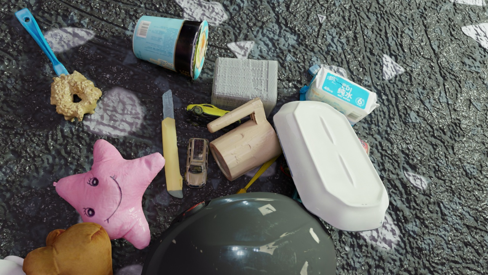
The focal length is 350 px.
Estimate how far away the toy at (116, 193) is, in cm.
56.6
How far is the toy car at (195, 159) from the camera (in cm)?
63.2
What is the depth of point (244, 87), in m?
0.618
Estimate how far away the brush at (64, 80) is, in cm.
63.7
